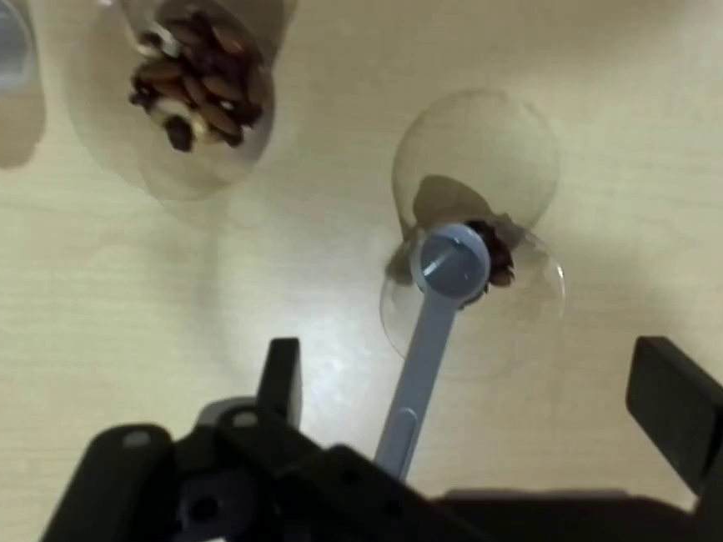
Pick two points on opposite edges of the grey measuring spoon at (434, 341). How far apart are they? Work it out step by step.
Actual span ≈ 11.2 cm
Opposite edges: (418, 435), (456, 223)
Span in pixels = √((456 − 418)² + (435 − 223)²) = 215 px
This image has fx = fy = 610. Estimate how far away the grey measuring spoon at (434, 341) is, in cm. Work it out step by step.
Depth = focal length × actual span ÷ span in pixels = 610 × 11.2 ÷ 215 = 31.8 cm
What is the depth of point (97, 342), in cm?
38.8
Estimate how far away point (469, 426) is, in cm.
41.0
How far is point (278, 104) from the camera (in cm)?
32.4
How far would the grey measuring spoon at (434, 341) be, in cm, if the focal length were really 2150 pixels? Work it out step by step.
Depth = focal length × actual span ÷ span in pixels = 2150 × 11.2 ÷ 215 = 112.0 cm
